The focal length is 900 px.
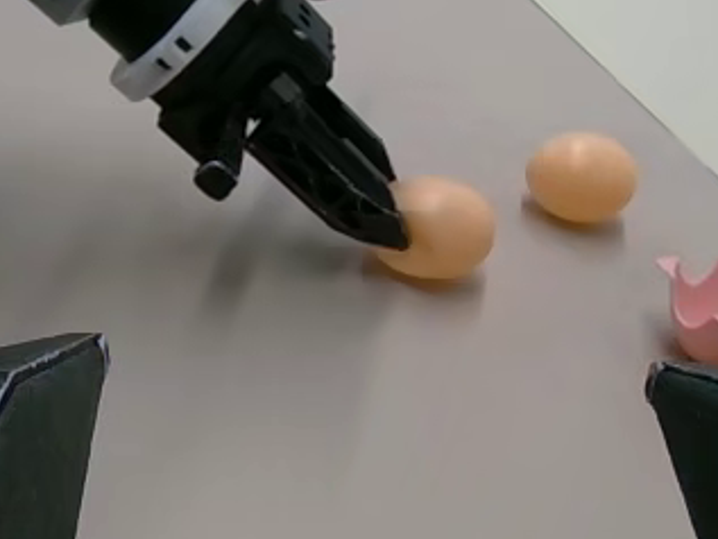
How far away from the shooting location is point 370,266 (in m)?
0.36

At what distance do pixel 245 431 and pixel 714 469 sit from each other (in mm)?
199

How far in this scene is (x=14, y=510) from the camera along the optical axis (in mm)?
70

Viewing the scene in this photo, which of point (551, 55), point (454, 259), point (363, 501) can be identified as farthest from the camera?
point (551, 55)

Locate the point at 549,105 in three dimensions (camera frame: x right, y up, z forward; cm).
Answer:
(10.7, 9.2, 51.4)

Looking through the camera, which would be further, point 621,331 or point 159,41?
point 621,331

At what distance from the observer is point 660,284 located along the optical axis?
15.43 inches

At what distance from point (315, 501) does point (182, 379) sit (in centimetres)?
6.1

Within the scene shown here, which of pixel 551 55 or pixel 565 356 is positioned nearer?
pixel 565 356

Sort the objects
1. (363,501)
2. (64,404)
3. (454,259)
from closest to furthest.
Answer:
1. (64,404)
2. (363,501)
3. (454,259)

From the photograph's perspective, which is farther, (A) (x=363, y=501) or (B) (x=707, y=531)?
(A) (x=363, y=501)

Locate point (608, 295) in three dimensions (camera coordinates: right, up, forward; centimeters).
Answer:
(10.3, -1.1, 37.7)

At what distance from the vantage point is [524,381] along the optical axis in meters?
0.32

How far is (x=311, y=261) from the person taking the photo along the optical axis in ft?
1.15

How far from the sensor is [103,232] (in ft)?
1.09

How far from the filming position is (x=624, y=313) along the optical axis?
0.37m

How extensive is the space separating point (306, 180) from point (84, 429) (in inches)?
8.85

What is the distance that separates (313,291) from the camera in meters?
0.34

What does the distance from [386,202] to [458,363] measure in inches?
2.50

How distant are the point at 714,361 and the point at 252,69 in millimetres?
202

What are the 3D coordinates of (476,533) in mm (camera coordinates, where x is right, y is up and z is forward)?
(35, -79, 264)

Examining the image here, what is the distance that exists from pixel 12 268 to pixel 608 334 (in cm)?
22.6

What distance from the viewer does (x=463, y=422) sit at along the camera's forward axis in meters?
0.30
